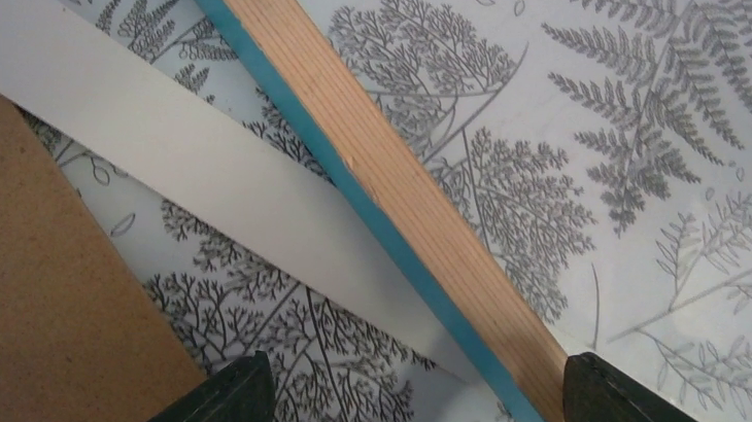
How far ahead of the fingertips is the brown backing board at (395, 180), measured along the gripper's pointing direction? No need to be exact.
approx. 0.03 meters

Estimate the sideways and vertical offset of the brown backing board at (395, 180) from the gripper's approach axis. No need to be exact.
left 0.01 meters, up 0.03 meters

